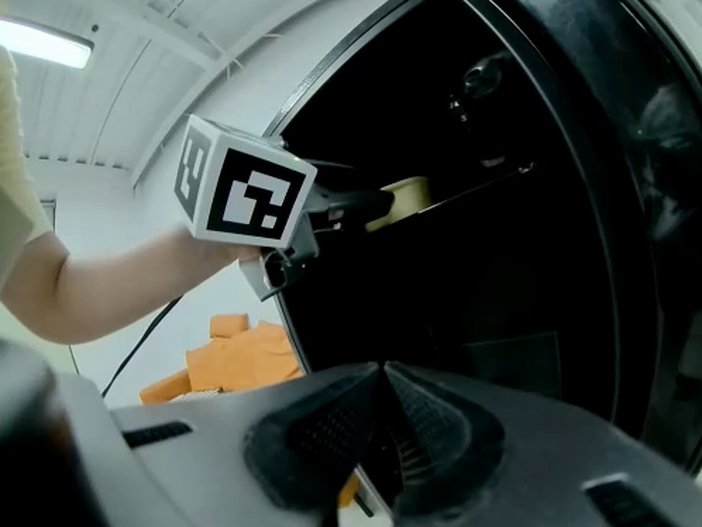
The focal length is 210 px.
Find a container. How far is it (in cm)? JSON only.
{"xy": [406, 193], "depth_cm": 24.1}
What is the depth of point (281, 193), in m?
0.130
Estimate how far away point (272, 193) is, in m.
0.126
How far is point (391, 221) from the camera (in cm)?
25.3
